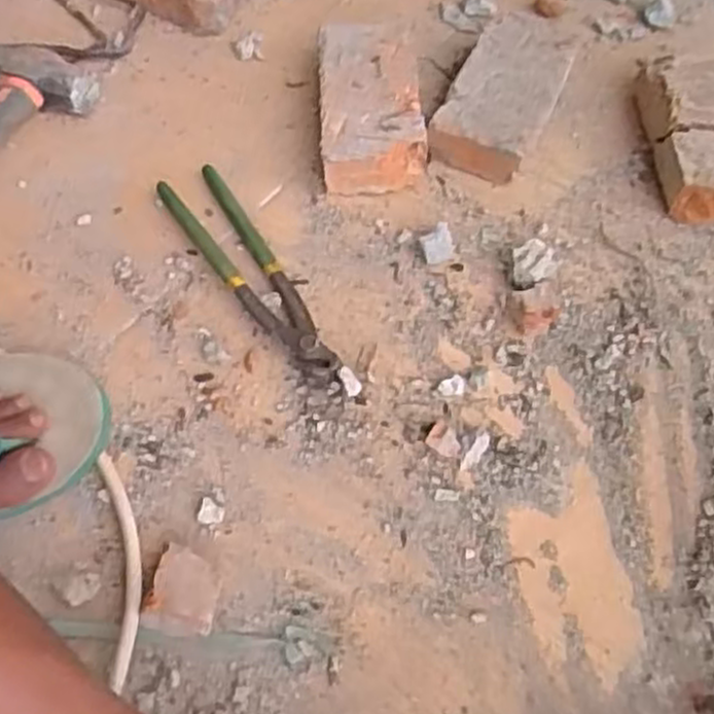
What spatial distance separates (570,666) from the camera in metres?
0.458

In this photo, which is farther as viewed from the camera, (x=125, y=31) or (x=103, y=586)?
(x=125, y=31)

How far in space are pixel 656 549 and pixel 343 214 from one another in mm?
335

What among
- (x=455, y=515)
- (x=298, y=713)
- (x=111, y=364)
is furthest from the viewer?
(x=111, y=364)

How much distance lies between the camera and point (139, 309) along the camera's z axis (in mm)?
587

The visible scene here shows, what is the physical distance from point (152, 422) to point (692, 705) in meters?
0.368

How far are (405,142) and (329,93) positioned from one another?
0.084 metres

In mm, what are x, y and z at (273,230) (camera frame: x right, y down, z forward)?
(-65, -99, 623)

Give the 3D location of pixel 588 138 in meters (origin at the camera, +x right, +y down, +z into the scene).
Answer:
(0.200, -0.189, 0.679)

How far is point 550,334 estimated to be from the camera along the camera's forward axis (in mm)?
569

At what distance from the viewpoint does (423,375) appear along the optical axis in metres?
0.557

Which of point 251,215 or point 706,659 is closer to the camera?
point 706,659

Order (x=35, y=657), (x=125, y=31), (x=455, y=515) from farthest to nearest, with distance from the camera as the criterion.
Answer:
1. (x=125, y=31)
2. (x=455, y=515)
3. (x=35, y=657)

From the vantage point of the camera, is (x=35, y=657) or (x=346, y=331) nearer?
(x=35, y=657)

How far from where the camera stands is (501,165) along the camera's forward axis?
62.9 centimetres

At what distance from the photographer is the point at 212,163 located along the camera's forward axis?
66.3 cm

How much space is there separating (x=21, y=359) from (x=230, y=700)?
25.7 cm

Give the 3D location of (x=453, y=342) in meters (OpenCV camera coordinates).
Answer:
(0.069, -0.011, 0.572)

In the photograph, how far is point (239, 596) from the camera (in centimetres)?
48.1

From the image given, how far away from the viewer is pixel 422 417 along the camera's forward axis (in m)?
0.541

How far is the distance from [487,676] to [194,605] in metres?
0.170

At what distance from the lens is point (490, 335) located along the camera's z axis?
1.876ft

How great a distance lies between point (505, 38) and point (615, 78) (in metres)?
0.117
